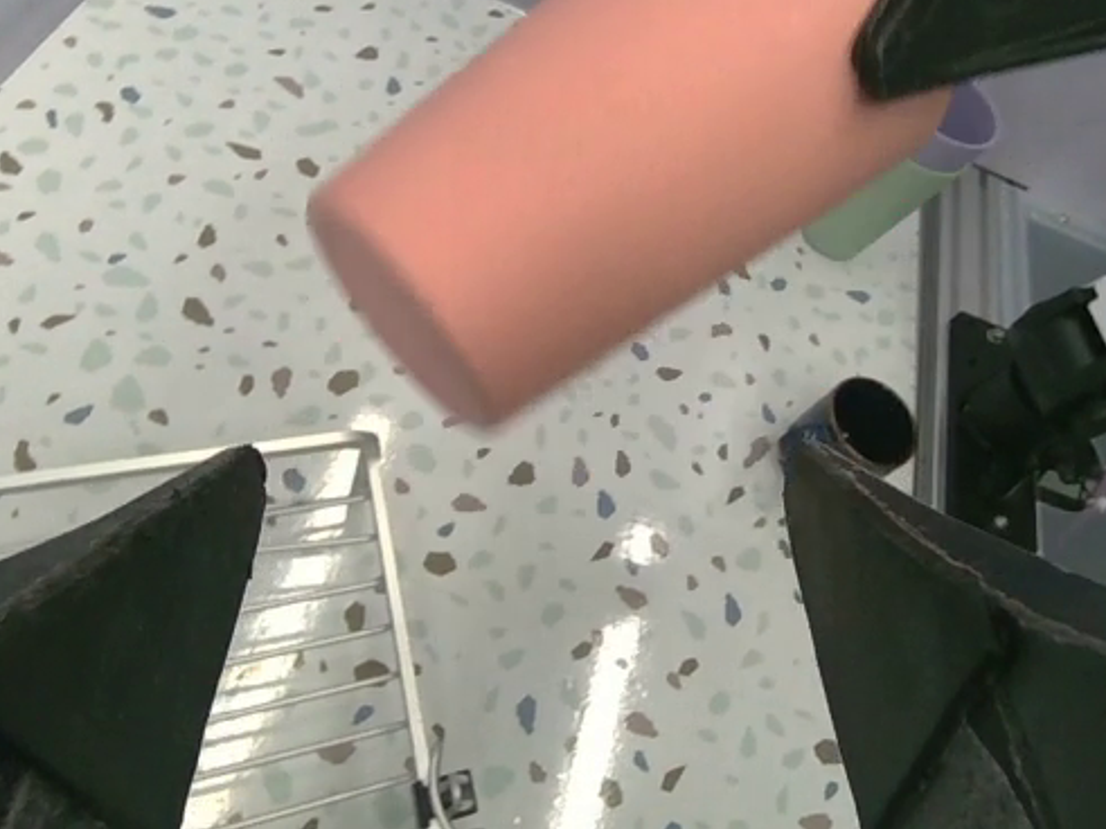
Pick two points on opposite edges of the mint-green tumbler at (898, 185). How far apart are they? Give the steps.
True size ≈ 17.5 cm
Opposite edges: (824, 255), (987, 104)
Size in pixels = √((987 - 824)² + (255 - 104)²) = 222 px
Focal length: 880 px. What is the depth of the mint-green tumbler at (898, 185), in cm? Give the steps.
Distance from the camera = focal length · true size / size in pixels = 880 · 17.5 / 222 = 69.4 cm
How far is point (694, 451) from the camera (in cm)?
60.6
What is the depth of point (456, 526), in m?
0.531
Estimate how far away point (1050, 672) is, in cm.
6.9
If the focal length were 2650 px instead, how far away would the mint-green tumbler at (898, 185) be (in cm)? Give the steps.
Distance from the camera = focal length · true size / size in pixels = 2650 · 17.5 / 222 = 208.9 cm
